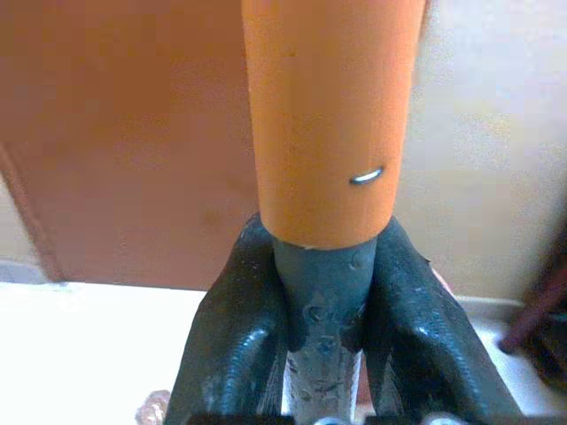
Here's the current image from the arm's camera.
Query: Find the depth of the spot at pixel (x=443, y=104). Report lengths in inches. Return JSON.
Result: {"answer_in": 26.8}
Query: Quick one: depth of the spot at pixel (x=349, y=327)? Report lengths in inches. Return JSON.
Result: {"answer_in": 2.9}
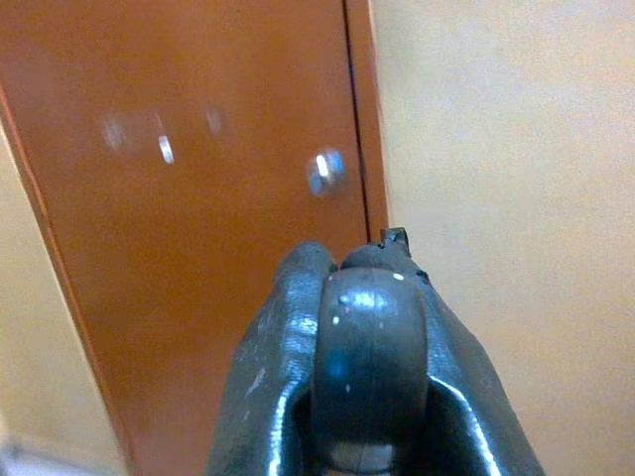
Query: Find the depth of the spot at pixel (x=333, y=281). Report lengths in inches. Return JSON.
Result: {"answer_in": 2.5}
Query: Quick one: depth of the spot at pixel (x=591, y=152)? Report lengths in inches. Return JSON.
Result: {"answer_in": 21.0}
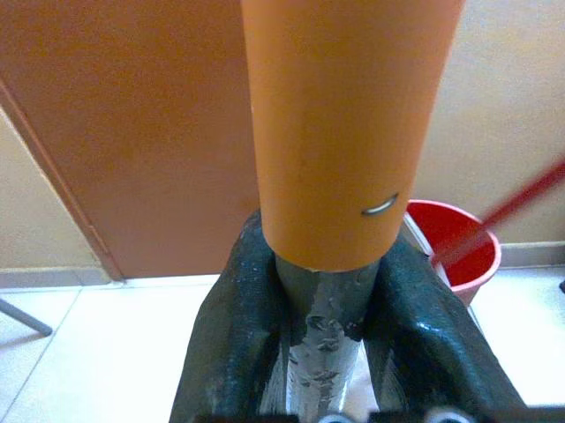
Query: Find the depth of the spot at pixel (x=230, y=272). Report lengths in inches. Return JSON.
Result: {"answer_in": 2.7}
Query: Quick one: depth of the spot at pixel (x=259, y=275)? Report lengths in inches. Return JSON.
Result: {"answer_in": 2.6}
